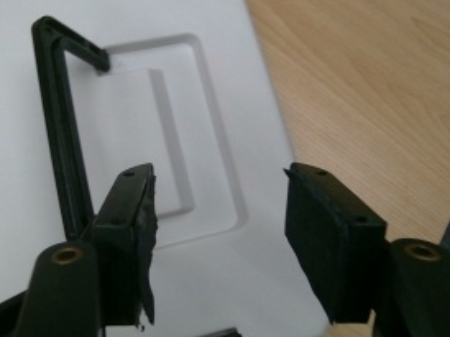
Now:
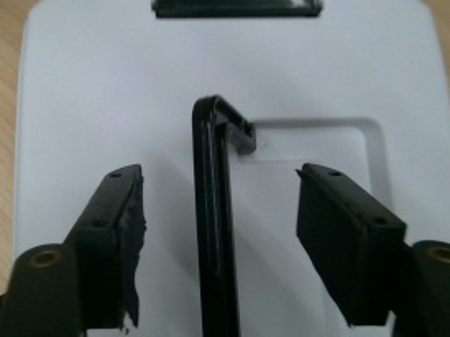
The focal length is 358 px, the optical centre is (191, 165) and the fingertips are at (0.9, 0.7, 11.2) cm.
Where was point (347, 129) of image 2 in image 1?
[178, 45]
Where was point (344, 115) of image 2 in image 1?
[171, 34]
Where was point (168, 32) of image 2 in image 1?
out of view
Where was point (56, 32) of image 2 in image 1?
out of view
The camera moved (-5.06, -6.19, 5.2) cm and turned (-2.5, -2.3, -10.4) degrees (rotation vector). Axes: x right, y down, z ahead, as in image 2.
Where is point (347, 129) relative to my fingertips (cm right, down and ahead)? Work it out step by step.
Same point in image 1: (178, 45)
Lens distortion: small
Corrected for the turn = (178, 45) rotated by (2.5, 2.3, 10.4) degrees = (216, 28)
Shift in x = 216 − 347 = -131 px
Pixels from centre = 216 − 191 = 25 px
Depth = (focal length × move right − pixels from centre × move ahead) / shift = (358 × (-5.06) − 25 × 5.2) / (-131) = (-1811.48 − 130) / (-131) = -1941.48 / (-131) = 14.8 cm
Right of the camera = (x − centre x) × depth / focal length = (347 − 191) × 14.8 / 358 = 6.4 cm
Down from the camera = (y − centre y) × depth / focal length = (129 − 165) × 14.8 / 358 = -1.5 cm
From the fingertips = (right, down, depth) − fingertips = (6.4, -1.5, 14.8) − (0.9, 0.7, 11.2) = (5.5, -2.2, 3.6) cm
Is that point where the fingertips would close? no
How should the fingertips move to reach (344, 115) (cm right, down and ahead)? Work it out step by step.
Same point in image 1: (171, 34)
Lens distortion: small
Corrected for the turn = (171, 34) rotated by (2.5, 2.3, 10.4) degrees = (211, 16)
Shift in x = 211 − 344 = -133 px
Pixels from centre = 211 − 191 = 20 px
Depth = (focal length × move right − pixels from centre × move ahead) / shift = (358 × (-5.06) − 20 × 5.2) / (-133) = (-1811.48 − 104) / (-133) = -1915.48 / (-133) = 14.4 cm
Right of the camera = (x − centre x) × depth / focal length = (344 − 191) × 14.4 / 358 = 6.2 cm
Down from the camera = (y − centre y) × depth / focal length = (115 − 165) × 14.4 / 358 = -2.0 cm
From the fingertips = (right, down, depth) − fingertips = (6.2, -2.0, 14.4) − (0.9, 0.7, 11.2) = (5.3, -2.7, 3.2) cm
Is that point where the fingertips would close? no
